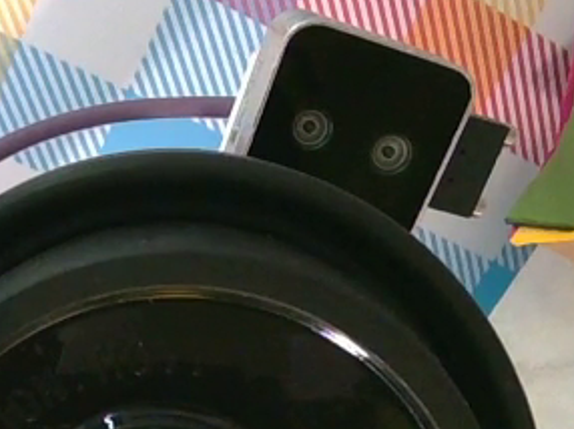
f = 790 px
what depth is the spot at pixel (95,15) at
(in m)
0.571m
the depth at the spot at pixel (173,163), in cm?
9.0cm
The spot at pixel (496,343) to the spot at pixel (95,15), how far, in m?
0.528m
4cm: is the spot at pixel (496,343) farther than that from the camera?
yes
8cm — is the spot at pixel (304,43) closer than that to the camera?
no
